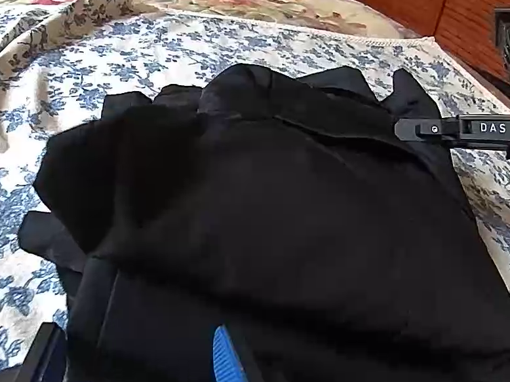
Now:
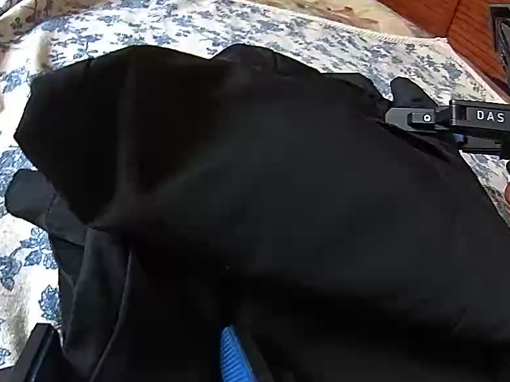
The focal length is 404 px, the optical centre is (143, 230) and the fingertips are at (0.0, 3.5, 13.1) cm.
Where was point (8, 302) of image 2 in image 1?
[25, 325]
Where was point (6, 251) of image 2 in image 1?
[20, 282]
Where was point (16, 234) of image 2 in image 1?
[28, 266]
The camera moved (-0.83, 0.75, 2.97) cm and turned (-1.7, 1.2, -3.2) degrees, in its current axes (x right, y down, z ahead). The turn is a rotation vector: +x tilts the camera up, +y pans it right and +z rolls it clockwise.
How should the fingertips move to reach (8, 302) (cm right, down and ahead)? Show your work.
In image 1: (25, 325)
Lens distortion: small
Without the rotation = (25, 325) rotated by (1.7, -1.2, 3.2) degrees = (12, 306)
Shift in x = 12 - 8 = 4 px, too small to triangulate
Estimated depth ≈ 13.5 cm
Right of the camera ≈ -4.7 cm
Down from the camera ≈ 2.5 cm
From the fingertips = (right, down, depth) - fingertips = (-4.7, 2.5, 13.5) - (0.0, 3.5, 13.1) = (-4.7, -1.0, 0.4) cm
Between the fingers? maybe
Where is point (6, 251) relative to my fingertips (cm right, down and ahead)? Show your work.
In image 1: (20, 282)
Lens distortion: too large to triangulate
Estimated depth ≈ 15.5 cm
Right of the camera ≈ -5.5 cm
Down from the camera ≈ 0.8 cm
From the fingertips = (right, down, depth) - fingertips = (-5.5, 0.8, 15.5) - (0.0, 3.5, 13.1) = (-5.5, -2.7, 2.4) cm
Between the fingers? no
